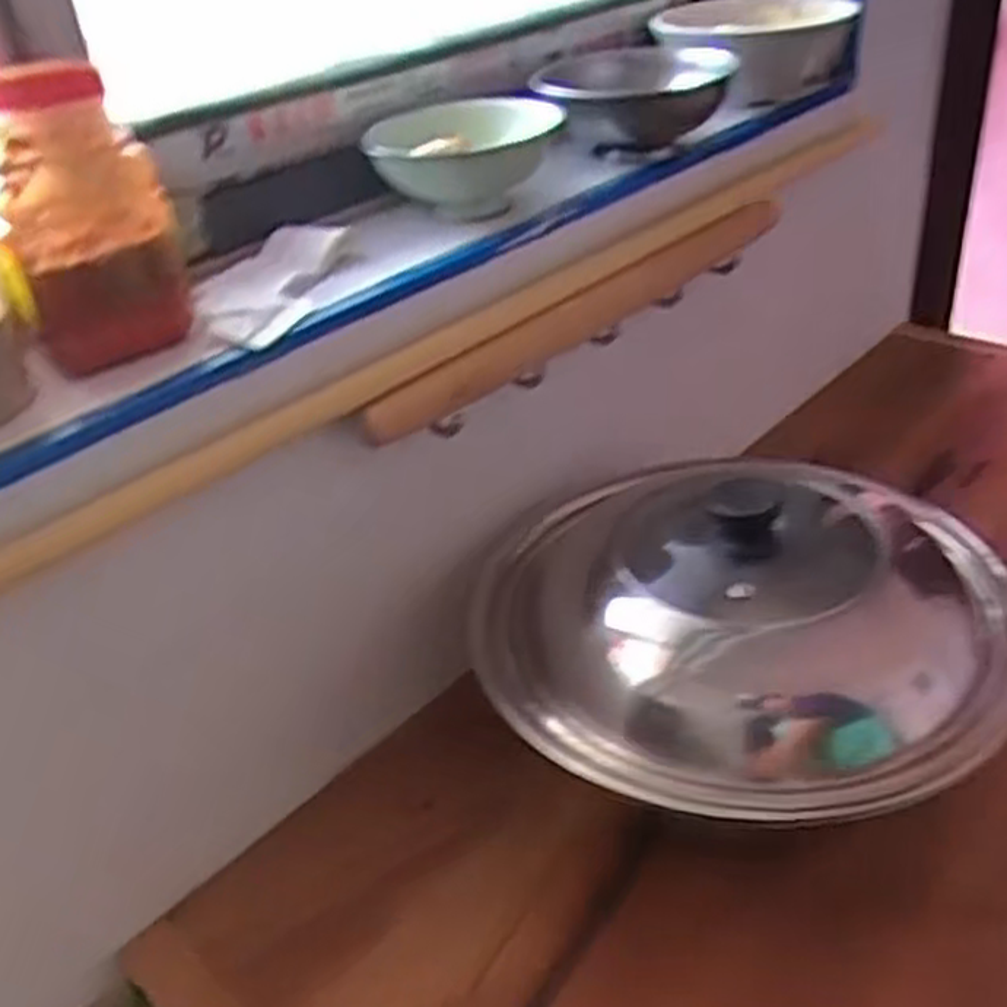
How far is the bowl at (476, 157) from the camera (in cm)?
67.7
